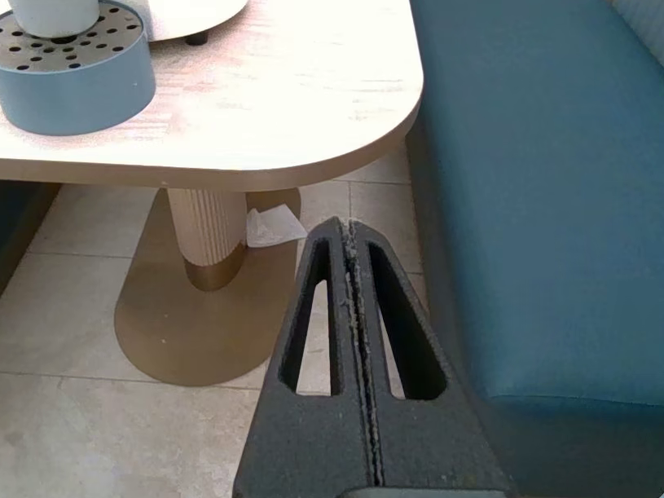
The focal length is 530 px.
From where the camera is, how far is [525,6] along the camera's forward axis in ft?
4.197

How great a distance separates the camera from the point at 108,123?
37.6 centimetres

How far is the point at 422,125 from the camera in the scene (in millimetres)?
1030

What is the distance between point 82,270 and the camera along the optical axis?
1.203m

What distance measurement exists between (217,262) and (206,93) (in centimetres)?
76.2

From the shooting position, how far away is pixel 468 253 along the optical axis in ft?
2.458

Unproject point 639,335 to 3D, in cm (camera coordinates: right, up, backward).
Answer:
(37.1, -10.5, -64.8)

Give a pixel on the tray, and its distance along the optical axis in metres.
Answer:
[65,72], 0.338 metres

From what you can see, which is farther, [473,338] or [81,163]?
[473,338]

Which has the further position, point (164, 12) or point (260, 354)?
point (260, 354)

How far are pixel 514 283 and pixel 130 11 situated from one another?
54.1 centimetres

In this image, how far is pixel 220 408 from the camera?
1.015 metres

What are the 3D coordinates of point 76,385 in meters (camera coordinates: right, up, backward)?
(-0.514, -0.276, -1.005)

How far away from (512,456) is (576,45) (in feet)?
2.906

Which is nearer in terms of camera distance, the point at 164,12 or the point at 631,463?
the point at 164,12

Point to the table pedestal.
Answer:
[204, 235]

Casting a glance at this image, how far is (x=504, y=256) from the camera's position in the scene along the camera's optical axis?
2.373 ft

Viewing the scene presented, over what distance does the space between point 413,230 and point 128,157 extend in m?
1.114

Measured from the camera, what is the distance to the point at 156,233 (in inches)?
51.40

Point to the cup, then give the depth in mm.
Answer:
[45, 2], 353 mm
